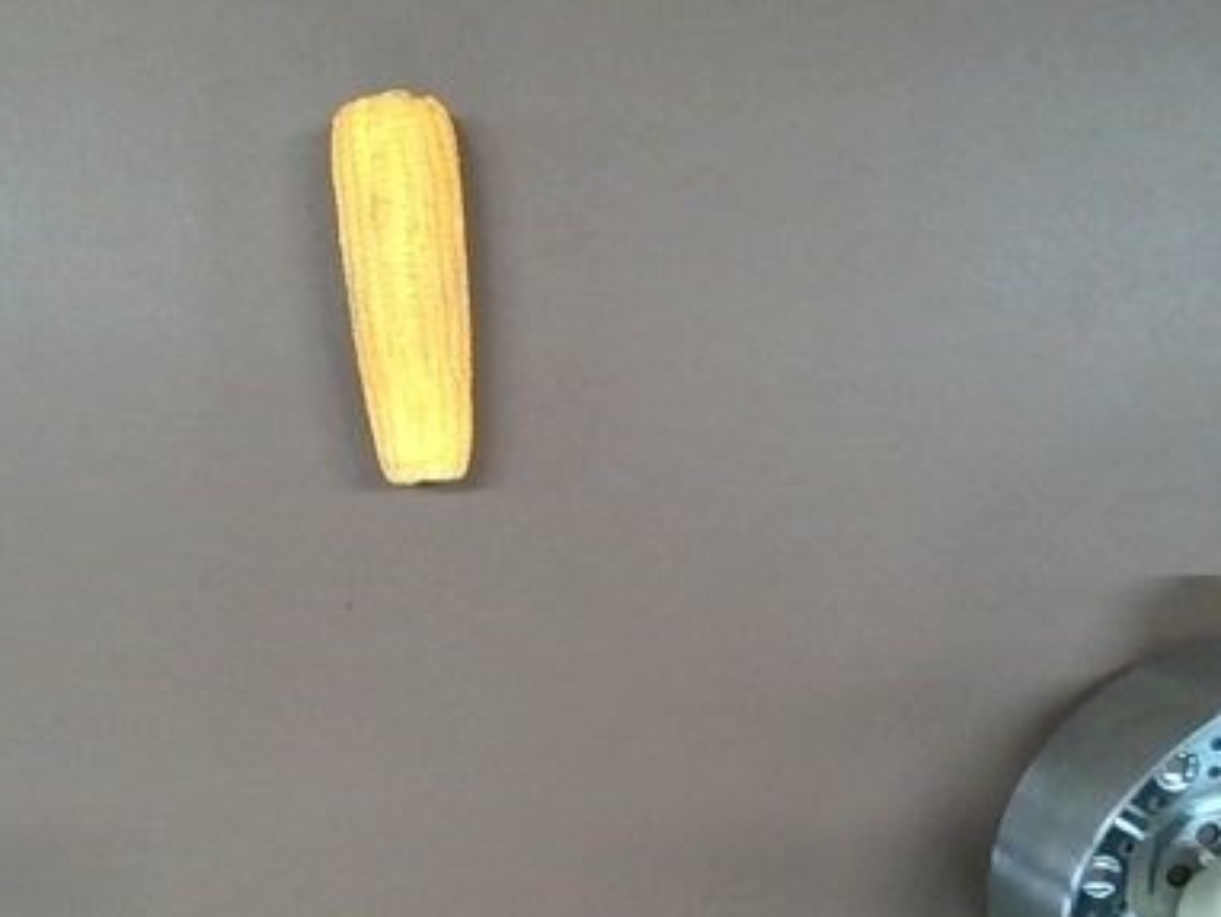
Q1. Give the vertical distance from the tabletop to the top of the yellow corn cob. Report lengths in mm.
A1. 46

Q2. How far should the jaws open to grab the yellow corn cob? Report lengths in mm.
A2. 48

